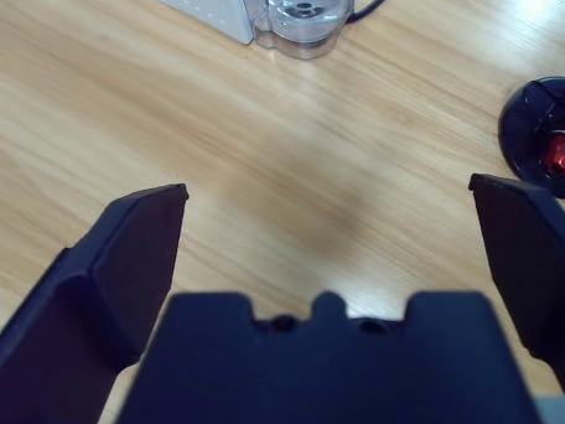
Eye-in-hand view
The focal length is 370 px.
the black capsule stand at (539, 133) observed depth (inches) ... 11
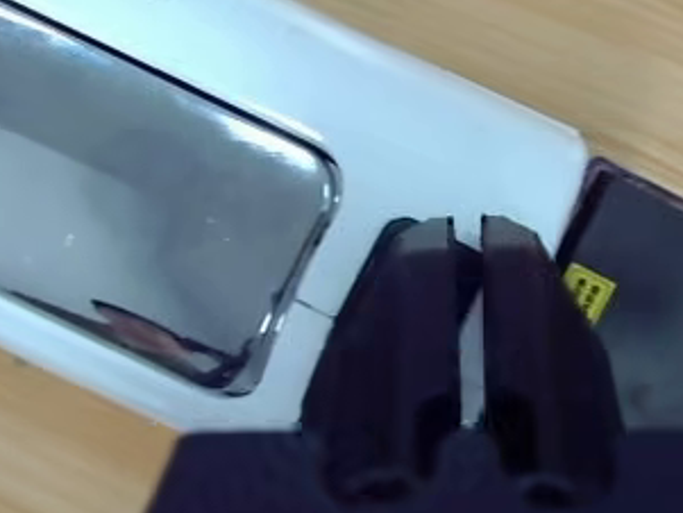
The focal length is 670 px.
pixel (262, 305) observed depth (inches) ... 5
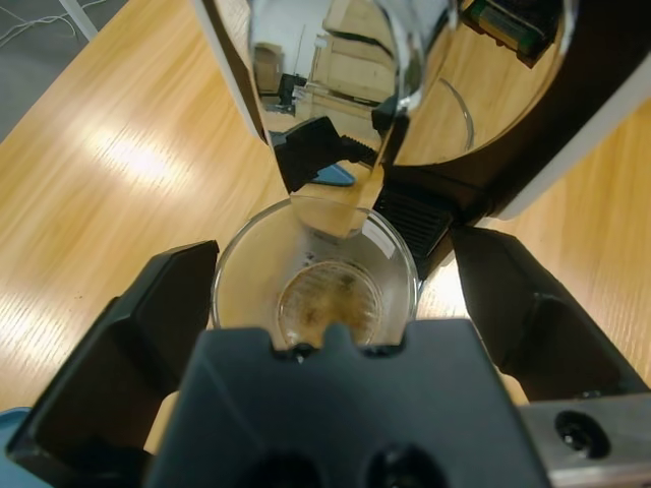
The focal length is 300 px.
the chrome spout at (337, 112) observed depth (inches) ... 2
